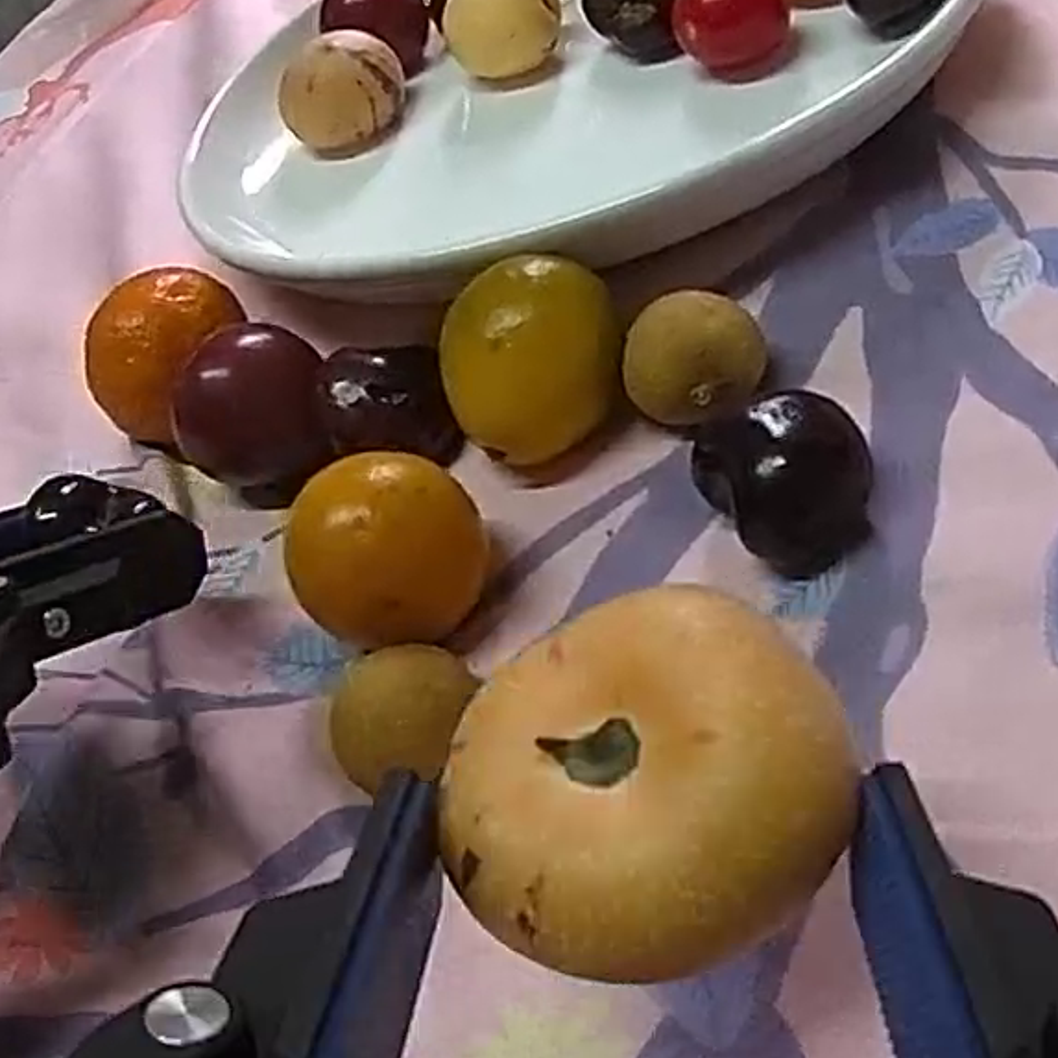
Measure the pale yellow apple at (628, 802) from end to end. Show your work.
Physical size ≈ 4.4 cm
Endpoints: (464, 901), (827, 683)
Size in the image = √((827 - 464)² + (901 - 683)²) = 423 px
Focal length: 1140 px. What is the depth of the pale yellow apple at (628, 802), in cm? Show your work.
Distance from the camera = focal length × physical size / size in the image = 1140 × 4.4 / 423 = 11.9 cm
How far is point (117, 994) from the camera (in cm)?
17.5
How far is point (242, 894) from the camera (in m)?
0.187
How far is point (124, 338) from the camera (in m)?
0.260
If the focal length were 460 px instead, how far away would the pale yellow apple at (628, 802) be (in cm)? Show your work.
Distance from the camera = focal length × physical size / size in the image = 460 × 4.4 / 423 = 4.8 cm
